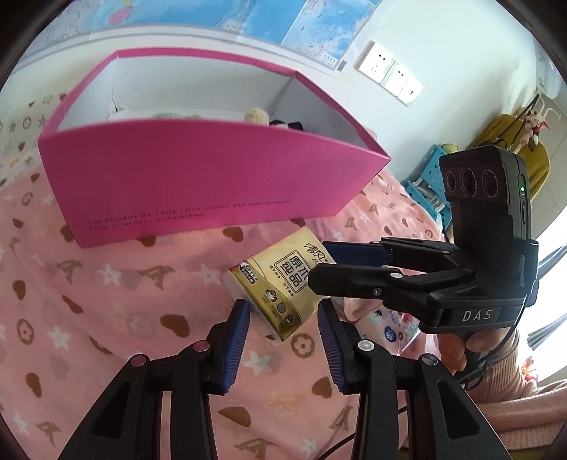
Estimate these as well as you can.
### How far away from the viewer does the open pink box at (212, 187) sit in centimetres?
14.1 centimetres.

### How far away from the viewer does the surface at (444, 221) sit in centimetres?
86.4 centimetres.

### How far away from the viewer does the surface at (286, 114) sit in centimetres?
31.7 centimetres.

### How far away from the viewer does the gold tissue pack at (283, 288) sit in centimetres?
11.7 centimetres.

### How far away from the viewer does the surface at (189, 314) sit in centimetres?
12.7 centimetres.

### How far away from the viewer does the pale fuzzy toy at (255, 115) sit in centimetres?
17.1 centimetres.

